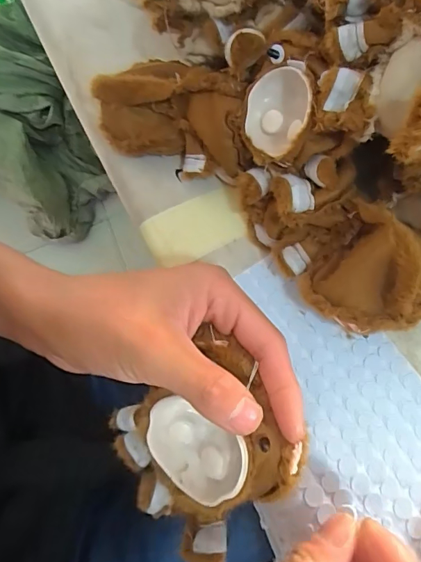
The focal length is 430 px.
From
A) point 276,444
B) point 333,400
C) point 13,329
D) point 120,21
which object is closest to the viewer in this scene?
point 276,444

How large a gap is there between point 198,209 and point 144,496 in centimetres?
18.9

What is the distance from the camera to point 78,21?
38.6cm

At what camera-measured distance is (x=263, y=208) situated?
28.7 cm

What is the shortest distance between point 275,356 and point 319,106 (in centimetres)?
14.0

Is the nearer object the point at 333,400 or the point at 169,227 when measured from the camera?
the point at 333,400

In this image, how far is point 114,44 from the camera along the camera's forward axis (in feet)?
1.23

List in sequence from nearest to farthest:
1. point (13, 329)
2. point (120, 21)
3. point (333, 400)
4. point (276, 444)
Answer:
point (276, 444), point (13, 329), point (333, 400), point (120, 21)

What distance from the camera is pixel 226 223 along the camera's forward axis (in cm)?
32.2

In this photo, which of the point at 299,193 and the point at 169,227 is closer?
the point at 299,193

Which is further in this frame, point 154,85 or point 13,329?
point 154,85

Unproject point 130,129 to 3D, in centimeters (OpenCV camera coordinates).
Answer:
(-6.0, -11.8, 32.5)

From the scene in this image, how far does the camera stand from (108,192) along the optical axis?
1.10 metres

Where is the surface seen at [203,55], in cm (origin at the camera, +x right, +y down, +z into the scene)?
(-0.5, -17.6, 31.4)

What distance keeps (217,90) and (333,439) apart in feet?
0.79

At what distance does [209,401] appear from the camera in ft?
0.68

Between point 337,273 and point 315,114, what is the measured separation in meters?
0.10

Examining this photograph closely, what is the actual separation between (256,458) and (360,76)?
0.20 metres

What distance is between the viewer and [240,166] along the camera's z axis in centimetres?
29.8

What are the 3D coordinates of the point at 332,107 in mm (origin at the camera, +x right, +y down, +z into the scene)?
(69, -98, 222)

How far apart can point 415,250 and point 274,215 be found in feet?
0.31

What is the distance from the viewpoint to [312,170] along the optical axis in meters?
0.25

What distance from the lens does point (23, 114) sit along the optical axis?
3.433 feet
